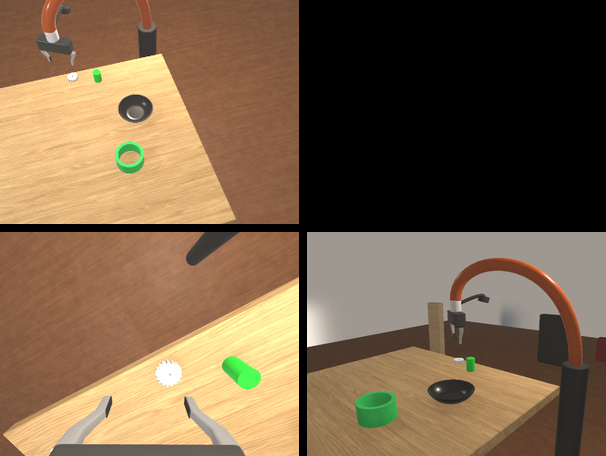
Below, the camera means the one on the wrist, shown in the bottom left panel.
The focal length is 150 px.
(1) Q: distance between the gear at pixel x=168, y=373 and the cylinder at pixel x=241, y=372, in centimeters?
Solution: Close to 10.2 centimeters.
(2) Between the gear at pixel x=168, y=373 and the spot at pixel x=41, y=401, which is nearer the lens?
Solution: The gear at pixel x=168, y=373.
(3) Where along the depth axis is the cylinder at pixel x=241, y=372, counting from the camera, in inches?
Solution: That's 8.0 inches.
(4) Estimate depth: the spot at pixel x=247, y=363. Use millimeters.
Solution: About 249 millimeters from the camera.
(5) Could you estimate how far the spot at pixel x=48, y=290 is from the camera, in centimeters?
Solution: Depth: 96.6 centimeters.
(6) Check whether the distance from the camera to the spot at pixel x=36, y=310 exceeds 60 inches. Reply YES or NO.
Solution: NO
